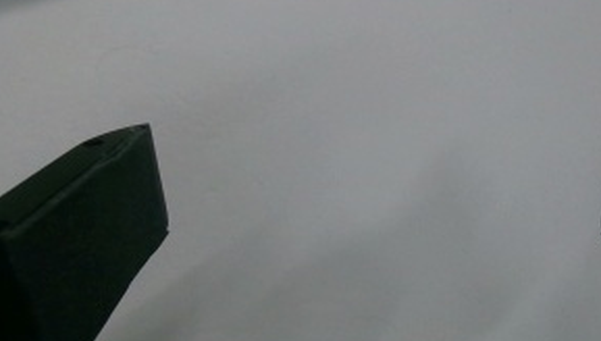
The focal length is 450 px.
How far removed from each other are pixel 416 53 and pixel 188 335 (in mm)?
129

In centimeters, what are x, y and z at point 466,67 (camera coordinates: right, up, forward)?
(6.7, 4.1, 17.3)

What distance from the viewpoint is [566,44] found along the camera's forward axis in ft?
0.610

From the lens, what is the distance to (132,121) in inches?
5.87

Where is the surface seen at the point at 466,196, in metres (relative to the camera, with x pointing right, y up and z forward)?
(0.055, -0.009, 0.144)

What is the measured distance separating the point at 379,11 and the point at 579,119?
3.62 inches

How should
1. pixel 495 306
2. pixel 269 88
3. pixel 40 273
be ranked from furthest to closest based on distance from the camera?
pixel 269 88 > pixel 495 306 > pixel 40 273

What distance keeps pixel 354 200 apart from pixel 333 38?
0.071 m

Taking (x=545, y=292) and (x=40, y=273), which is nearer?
(x=40, y=273)

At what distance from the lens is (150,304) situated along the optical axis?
0.121m

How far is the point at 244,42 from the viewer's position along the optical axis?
0.559ft

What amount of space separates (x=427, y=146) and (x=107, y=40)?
0.388 feet

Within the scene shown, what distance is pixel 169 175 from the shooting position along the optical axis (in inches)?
5.53

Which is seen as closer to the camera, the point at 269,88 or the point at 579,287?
the point at 579,287

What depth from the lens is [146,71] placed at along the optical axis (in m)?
0.160

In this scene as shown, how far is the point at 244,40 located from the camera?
0.560ft

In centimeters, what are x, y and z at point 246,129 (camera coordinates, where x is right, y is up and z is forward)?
(-1.7, 1.3, 15.1)

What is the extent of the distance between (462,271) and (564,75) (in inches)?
4.09

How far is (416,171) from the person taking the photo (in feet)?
0.483

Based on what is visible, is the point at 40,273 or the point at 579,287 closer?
the point at 40,273

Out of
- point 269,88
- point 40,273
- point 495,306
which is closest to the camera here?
point 40,273

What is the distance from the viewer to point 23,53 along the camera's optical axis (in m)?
0.160

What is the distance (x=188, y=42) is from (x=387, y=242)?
10.1 cm
